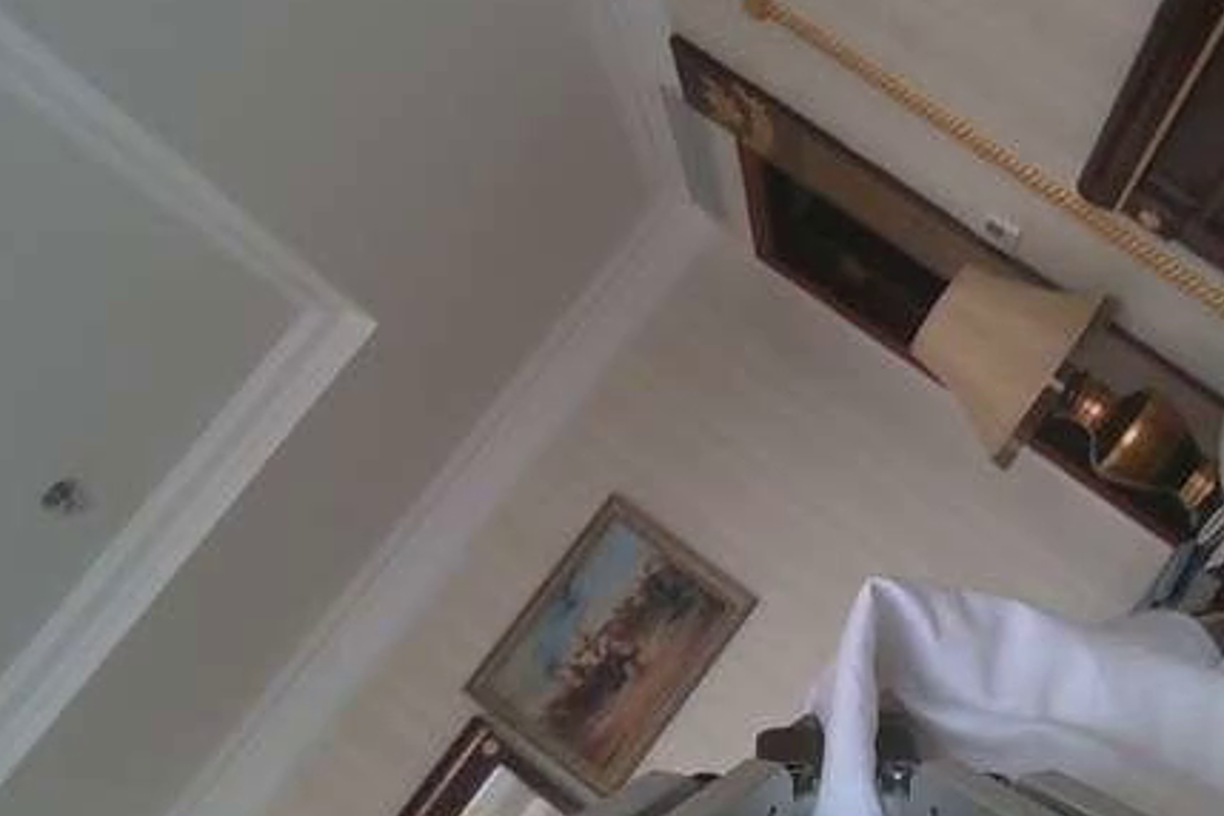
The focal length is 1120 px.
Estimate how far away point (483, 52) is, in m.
2.556
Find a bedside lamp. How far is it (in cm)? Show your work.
Location: (997, 338)
Endpoints: (911, 346), (1176, 415)
Span in pixels = √((1176 − 911)² + (415 − 346)²) = 274 px
True span ≈ 57.5 cm
Distance = focal length × true span ÷ span in pixels = 1120 × 57.5 ÷ 274 = 235.0 cm
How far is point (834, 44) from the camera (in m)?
2.260
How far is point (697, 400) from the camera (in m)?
3.782
